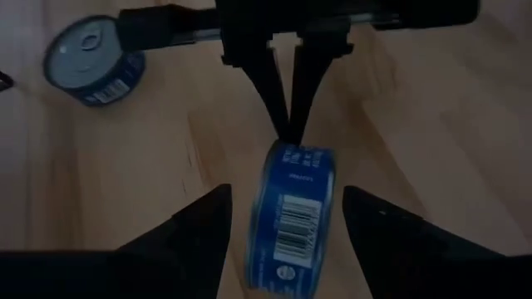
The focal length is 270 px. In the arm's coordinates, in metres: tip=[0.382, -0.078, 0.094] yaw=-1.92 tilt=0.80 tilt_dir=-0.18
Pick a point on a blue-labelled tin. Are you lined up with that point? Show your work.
Blue-labelled tin: pixel (291, 214)
Spot straight below the gripper: (297, 211)
Error right in the image ≈ -0.002 m
Error up in the image ≈ -0.002 m
Image right, in the arm's axes = (cos(yaw), sin(yaw)) = (cos(-1.92), sin(-1.92)) = (-0.342, -0.940)
Image up, in the arm's axes = (-sin(yaw), cos(yaw)) = (0.940, -0.342)
Move = error right * image right + error up * image up = -0.002 * (-0.342, -0.940) + (-0.002) * (0.940, -0.342) = (-0.001, 0.003) m
New position = tip + move = (0.382, -0.078) + (-0.001, 0.003) = (0.381, -0.075) m
Distance to move = sqrt((-0.001)^2 + 0.003^2) = 0.003 m
Lined up (within 0.02 m)? 0.003 < 0.02, so yes
